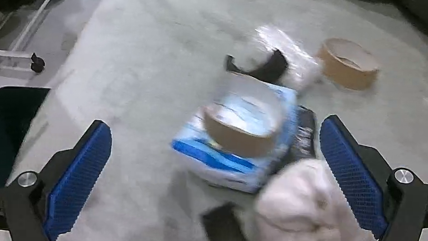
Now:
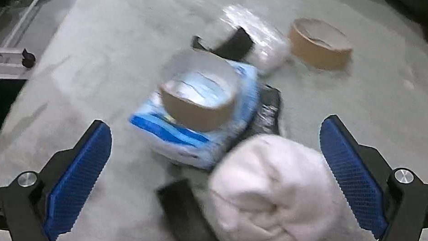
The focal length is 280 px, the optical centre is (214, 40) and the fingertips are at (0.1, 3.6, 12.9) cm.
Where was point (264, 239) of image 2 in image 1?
out of view
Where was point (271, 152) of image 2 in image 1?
[318, 177]
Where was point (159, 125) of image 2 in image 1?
[204, 151]
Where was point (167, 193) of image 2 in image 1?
[211, 218]
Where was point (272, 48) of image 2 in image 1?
[305, 69]
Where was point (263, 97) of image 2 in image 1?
[300, 119]
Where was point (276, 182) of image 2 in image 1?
[321, 204]
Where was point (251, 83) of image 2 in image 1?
[291, 106]
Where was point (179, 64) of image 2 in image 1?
[219, 88]
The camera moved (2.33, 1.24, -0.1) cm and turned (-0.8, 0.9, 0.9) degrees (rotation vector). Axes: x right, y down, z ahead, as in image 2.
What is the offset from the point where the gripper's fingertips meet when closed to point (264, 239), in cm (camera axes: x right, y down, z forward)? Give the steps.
In image 1: out of view, so can't triangulate
Depth ≈ 10.9 cm
Right of the camera ≈ 2.4 cm
Down from the camera ≈ 9.6 cm
From the fingertips = (right, down, depth) - fingertips = (2.4, 9.6, 10.9) - (0.1, 3.6, 12.9) = (2.3, 6.0, -2.0) cm
If I closed now, would that point be between the fingertips? no
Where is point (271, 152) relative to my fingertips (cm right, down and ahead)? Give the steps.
In image 1: (318, 177)
Lens distortion: too large to triangulate
Depth ≈ 12.3 cm
Right of the camera ≈ 2.7 cm
Down from the camera ≈ 5.3 cm
From the fingertips = (right, down, depth) - fingertips = (2.7, 5.3, 12.3) - (0.1, 3.6, 12.9) = (2.6, 1.7, -0.6) cm
If I closed now, would that point be between the fingertips? maybe
